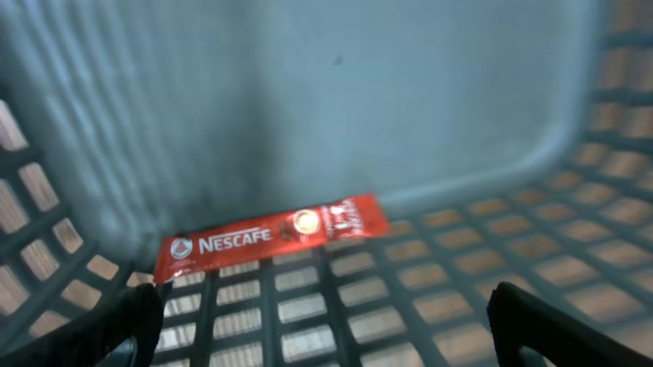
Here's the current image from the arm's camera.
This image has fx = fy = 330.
Operator: I'd like to know the distance between the spot at pixel (507, 347) and the spot at pixel (180, 168).
[A] 37.5 centimeters
[B] 19.7 centimeters
Robot: [B]
Operator: Tell me the distance from the viewpoint to the spot at pixel (474, 257).
[A] 4.3 centimeters
[B] 9.2 centimeters
[C] 41.5 centimeters
[D] 19.6 centimeters
Robot: [D]
Operator: Quick one: the spot at pixel (169, 77) nearer the lens than the spot at pixel (507, 347)?
[A] Yes
[B] No
Robot: [B]
Operator: Depth estimate for the spot at pixel (338, 162), please.
[A] 22.8 centimeters
[B] 14.6 centimeters
[C] 9.3 centimeters
[D] 5.9 centimeters
Robot: [A]
Operator: Determine the distance from the spot at pixel (288, 158) to the spot at pixel (169, 77).
[A] 13.5 centimeters
[B] 21.4 centimeters
[C] 8.5 centimeters
[D] 34.0 centimeters
Robot: [C]
Operator: Estimate the camera's range to the spot at pixel (180, 168).
[A] 37.7 centimeters
[B] 66.9 centimeters
[C] 21.3 centimeters
[D] 12.0 centimeters
Robot: [C]
Operator: Please report the distance between the lens and the spot at pixel (385, 194).
[A] 11.6 centimeters
[B] 49.9 centimeters
[C] 24.0 centimeters
[D] 5.6 centimeters
Robot: [C]
